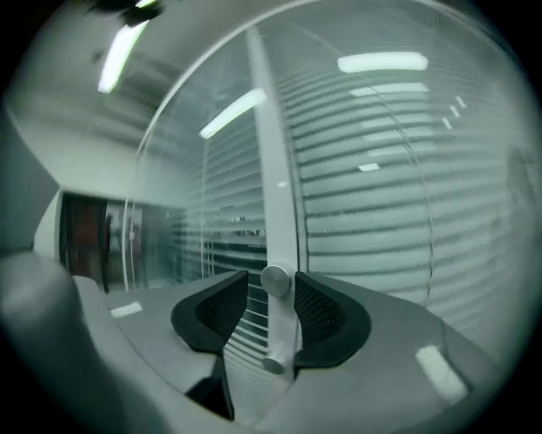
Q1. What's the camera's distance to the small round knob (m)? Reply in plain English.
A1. The estimated depth of the small round knob from the camera is 0.109 m.

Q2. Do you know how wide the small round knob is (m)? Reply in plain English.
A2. The estimated width of the small round knob is 0.031 m.

